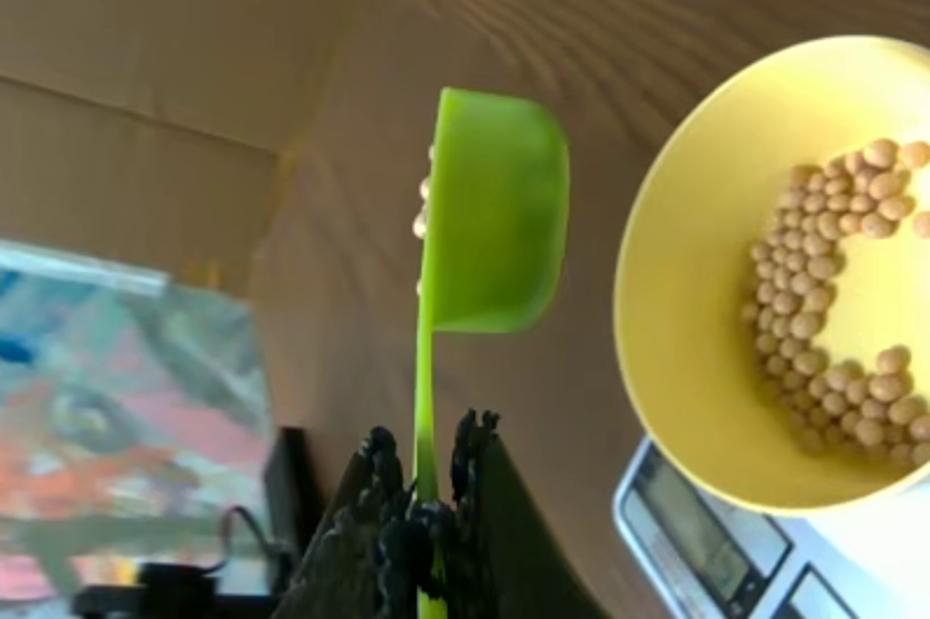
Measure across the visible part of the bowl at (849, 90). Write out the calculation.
Real size ≈ 11.4 cm
Edge pixels: (789, 49), (902, 487)
Apparent size = √((902 − 789)² + (487 − 49)²) = 452 px
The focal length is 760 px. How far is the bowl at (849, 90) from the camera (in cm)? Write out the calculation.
Depth = focal length × real size ÷ apparent size = 760 × 11.4 ÷ 452 = 19.2 cm
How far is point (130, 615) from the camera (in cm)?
47.8
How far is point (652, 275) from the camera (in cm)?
24.2
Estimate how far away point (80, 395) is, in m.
1.05
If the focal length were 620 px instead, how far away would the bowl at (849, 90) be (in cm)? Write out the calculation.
Depth = focal length × real size ÷ apparent size = 620 × 11.4 ÷ 452 = 15.6 cm
